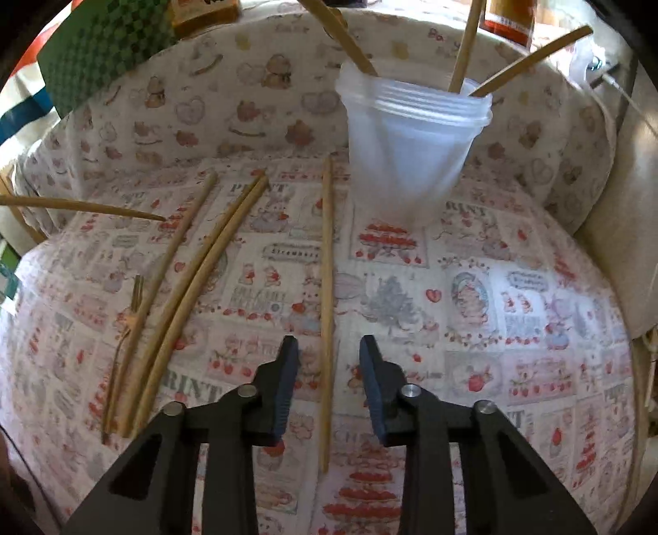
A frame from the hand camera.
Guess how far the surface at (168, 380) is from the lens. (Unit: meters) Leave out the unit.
0.120
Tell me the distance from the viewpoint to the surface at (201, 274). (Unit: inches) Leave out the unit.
6.2
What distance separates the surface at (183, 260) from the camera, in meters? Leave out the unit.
0.167
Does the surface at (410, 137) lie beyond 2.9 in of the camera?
yes
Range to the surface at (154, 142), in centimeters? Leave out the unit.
21.4
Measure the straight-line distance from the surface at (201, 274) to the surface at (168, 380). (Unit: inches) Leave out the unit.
2.9
